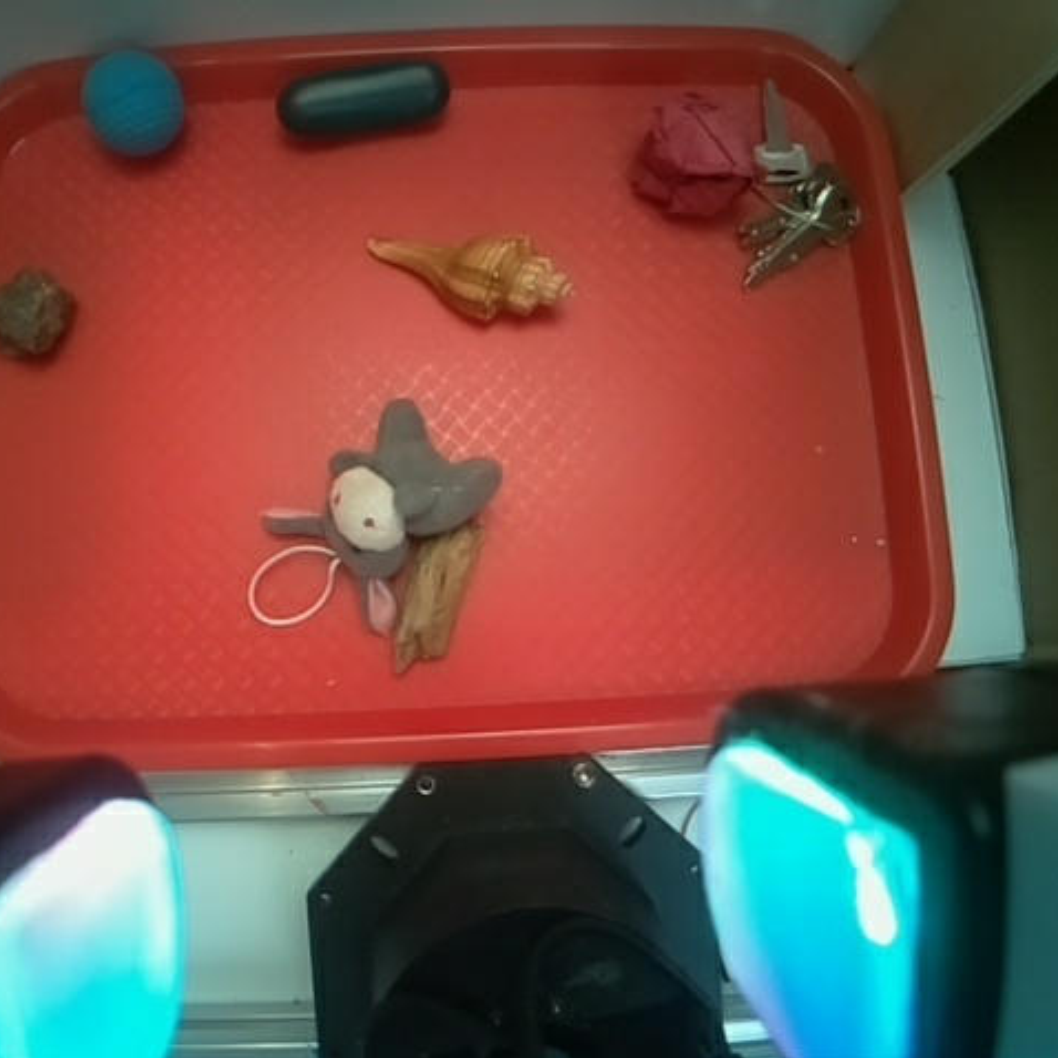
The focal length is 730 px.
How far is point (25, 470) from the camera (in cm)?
31.6
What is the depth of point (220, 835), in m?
0.31
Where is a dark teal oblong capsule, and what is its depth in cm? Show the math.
Pixel: (364, 100)
Opposite edges: (277, 114), (450, 87)
Span in pixels = sqrt((450 - 277)^2 + (114 - 87)^2) = 175 px
Real span ≈ 7.8 cm
Distance from the camera = focal length * real span / span in pixels = 730 * 7.8 / 175 = 32.5 cm
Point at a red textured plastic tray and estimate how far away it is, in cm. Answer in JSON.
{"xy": [665, 665], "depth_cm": 31.2}
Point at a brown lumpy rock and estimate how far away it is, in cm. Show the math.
Pixel: (21, 313)
Opposite edges: (0, 283), (57, 345)
Span in pixels = sqrt((57 - 0)^2 + (345 - 283)^2) = 84 px
Real span ≈ 3.7 cm
Distance from the camera = focal length * real span / span in pixels = 730 * 3.7 / 84 = 32.2 cm
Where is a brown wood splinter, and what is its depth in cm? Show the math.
Pixel: (434, 596)
Opposite edges: (408, 668), (452, 531)
Span in pixels = sqrt((452 - 408)^2 + (668 - 531)^2) = 144 px
Real span ≈ 6.0 cm
Distance from the camera = focal length * real span / span in pixels = 730 * 6.0 / 144 = 30.4 cm
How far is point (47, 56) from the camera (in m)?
0.31
